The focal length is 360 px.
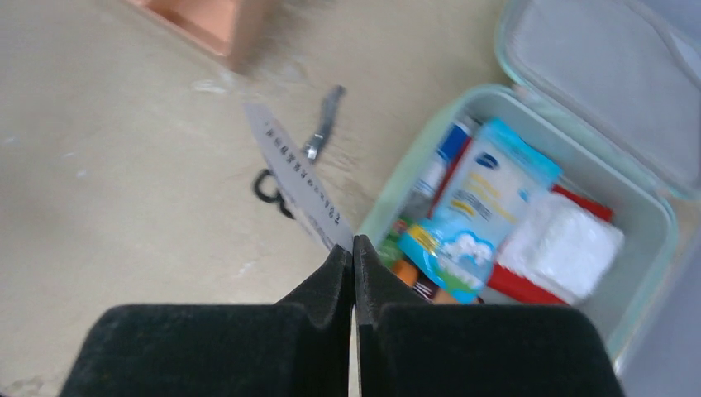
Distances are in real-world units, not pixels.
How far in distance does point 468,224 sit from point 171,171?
0.300 meters

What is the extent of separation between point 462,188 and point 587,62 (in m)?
0.169

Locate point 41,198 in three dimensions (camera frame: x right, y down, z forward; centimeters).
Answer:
(-31.3, -0.6, 35.2)

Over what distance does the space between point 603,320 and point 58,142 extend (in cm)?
56.8

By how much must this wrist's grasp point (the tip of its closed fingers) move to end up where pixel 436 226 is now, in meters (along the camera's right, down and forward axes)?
(0.077, 0.005, 0.194)

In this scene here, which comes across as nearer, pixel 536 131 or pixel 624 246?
pixel 536 131

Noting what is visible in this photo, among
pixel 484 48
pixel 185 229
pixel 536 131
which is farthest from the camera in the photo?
pixel 484 48

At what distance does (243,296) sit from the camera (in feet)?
1.237

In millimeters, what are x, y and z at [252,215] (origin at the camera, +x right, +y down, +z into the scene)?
(-109, 11, 374)

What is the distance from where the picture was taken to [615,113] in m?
0.328

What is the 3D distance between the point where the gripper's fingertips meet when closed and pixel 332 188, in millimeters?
236

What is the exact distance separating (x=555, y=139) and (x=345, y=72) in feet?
0.713

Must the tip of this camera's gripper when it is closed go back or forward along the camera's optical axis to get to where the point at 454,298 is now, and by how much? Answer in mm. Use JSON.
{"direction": "forward", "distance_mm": 193}

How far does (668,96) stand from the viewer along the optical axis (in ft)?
1.182

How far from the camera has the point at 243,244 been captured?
0.374 meters

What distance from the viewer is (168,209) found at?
14.37 inches

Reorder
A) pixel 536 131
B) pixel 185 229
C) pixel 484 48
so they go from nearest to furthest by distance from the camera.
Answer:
pixel 536 131 < pixel 185 229 < pixel 484 48

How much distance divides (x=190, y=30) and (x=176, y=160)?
0.430 feet

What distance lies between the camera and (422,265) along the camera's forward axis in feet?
1.125

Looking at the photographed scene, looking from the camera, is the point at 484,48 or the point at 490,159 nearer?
the point at 490,159

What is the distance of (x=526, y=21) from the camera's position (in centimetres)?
34.0

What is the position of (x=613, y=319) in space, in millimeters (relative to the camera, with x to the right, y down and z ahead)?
(247, 111, 342)

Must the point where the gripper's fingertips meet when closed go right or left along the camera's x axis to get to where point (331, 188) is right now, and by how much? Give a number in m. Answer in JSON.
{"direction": "left", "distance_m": 0.026}

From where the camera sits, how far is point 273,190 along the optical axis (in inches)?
14.73

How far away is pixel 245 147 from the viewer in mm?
370

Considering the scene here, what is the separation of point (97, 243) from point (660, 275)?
54.8cm
